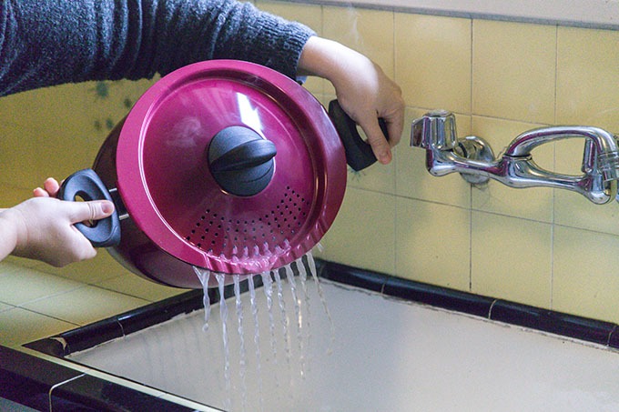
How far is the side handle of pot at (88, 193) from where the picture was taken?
1.33 metres

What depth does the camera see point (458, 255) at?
1.64 metres

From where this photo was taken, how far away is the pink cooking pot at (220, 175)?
1.38 metres

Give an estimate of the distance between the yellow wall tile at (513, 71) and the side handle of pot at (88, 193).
0.51 metres

